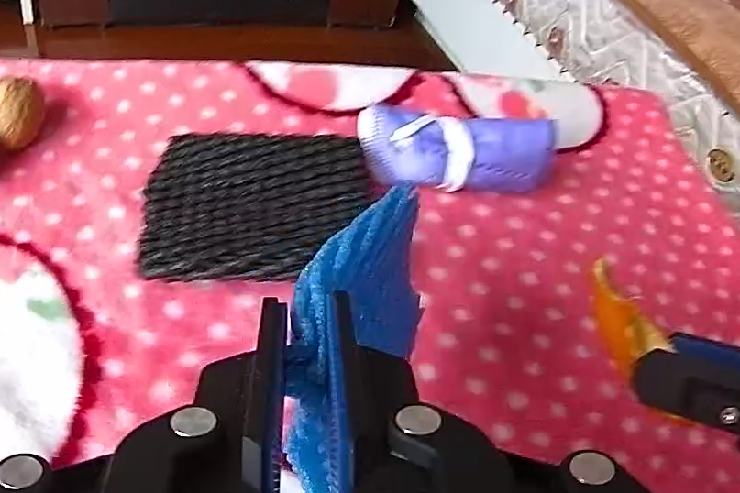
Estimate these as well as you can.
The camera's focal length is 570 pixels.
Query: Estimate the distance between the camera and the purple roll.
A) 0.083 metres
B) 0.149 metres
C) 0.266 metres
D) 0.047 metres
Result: C
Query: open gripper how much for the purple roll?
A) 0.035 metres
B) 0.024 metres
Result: A
